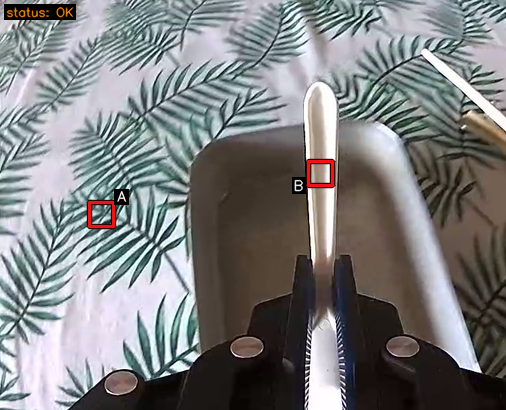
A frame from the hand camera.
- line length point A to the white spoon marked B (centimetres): 21.2
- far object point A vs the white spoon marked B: point A
